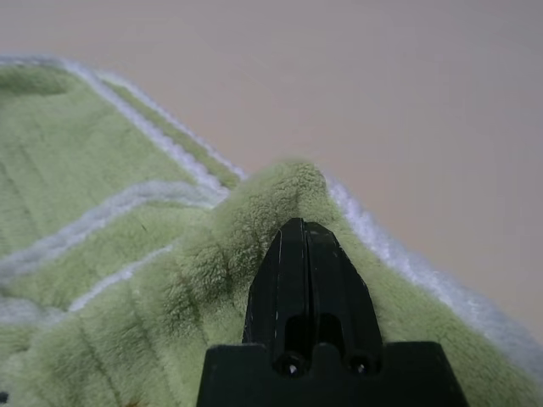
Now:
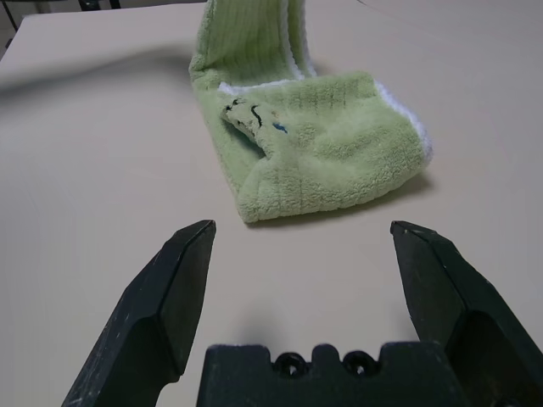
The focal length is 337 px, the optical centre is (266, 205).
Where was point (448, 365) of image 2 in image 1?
on the gripper
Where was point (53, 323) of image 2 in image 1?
out of view
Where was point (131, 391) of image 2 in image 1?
on the gripper
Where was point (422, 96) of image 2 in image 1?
[295, 78]
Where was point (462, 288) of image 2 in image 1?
on the gripper
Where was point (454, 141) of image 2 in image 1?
[356, 146]
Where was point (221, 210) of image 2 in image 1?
out of view
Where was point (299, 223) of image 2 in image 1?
out of view
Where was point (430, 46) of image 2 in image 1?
out of view
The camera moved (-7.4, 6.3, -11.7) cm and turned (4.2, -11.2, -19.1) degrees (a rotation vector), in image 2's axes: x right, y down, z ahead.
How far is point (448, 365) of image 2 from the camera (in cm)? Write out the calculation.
Same point in image 1: it moves with the camera, so can't triangulate
Estimated depth ≈ 6.1 cm
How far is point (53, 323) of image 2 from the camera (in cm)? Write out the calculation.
Same point in image 1: out of view, so can't triangulate
Estimated depth ≈ 16.1 cm
